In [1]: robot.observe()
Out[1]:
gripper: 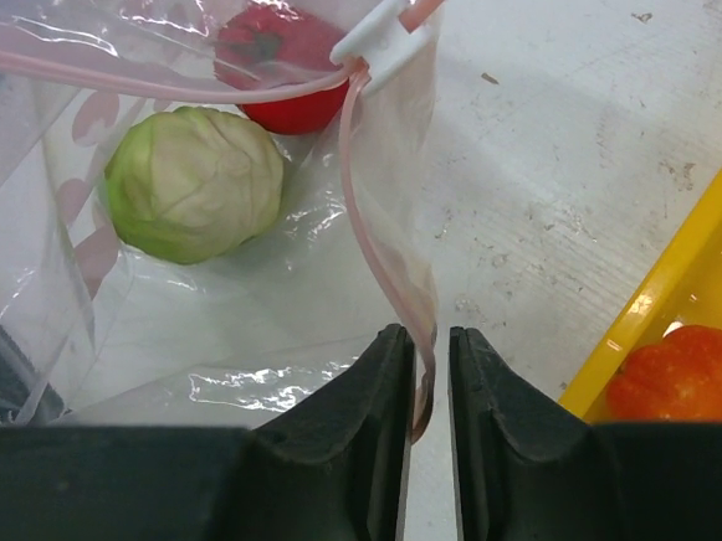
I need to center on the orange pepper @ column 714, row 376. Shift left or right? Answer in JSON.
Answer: {"result": "right"}
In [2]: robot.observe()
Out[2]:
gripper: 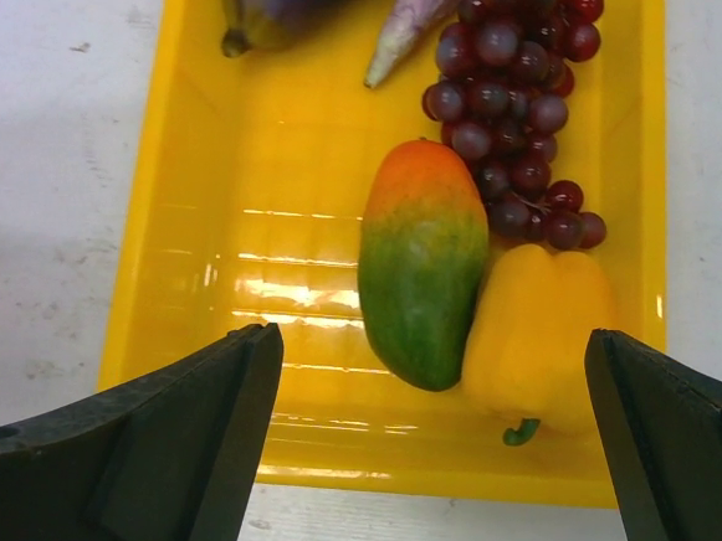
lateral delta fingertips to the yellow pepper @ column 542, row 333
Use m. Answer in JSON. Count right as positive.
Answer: {"right_m": 0.046}
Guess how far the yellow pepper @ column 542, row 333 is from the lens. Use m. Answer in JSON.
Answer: {"result_m": 0.232}
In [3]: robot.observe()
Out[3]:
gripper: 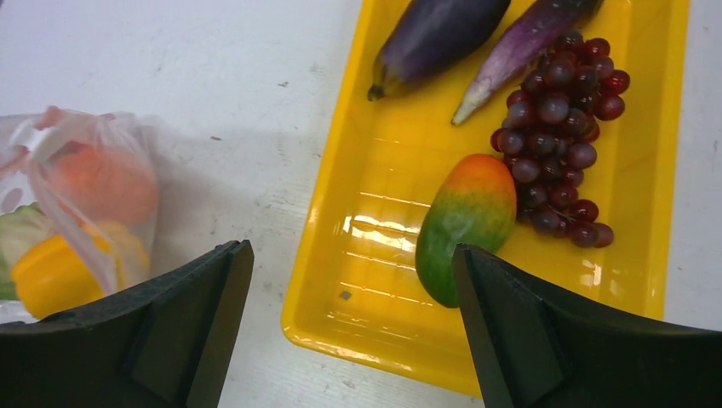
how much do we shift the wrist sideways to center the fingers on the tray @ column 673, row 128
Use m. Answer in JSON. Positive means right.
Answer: {"right_m": 0.220}
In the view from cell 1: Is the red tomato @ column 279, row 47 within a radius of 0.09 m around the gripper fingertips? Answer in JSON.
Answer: {"result": false}
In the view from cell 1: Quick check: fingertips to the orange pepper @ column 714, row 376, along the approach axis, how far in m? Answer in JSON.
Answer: {"result_m": 0.017}
